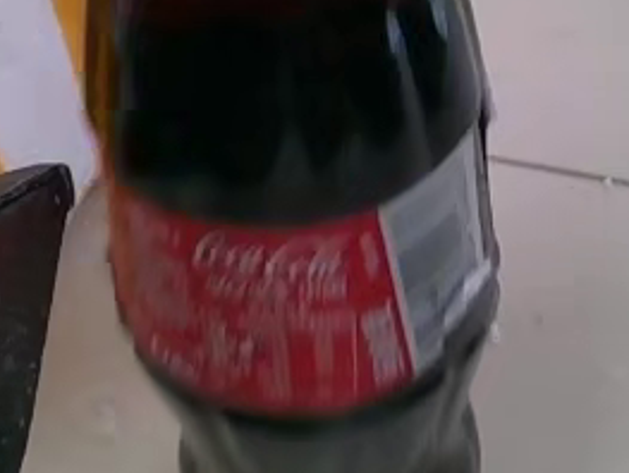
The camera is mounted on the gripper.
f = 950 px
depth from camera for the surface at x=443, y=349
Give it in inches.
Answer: 6 inches from the camera.
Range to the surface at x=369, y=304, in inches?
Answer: The surface at x=369, y=304 sits about 5 inches away.
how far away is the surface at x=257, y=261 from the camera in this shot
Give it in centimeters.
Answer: 12 centimeters or so.
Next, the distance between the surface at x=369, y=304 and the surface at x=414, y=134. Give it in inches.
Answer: I get 1 inch.
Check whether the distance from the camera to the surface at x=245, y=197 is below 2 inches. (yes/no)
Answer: no
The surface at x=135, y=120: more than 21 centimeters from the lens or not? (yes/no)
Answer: no
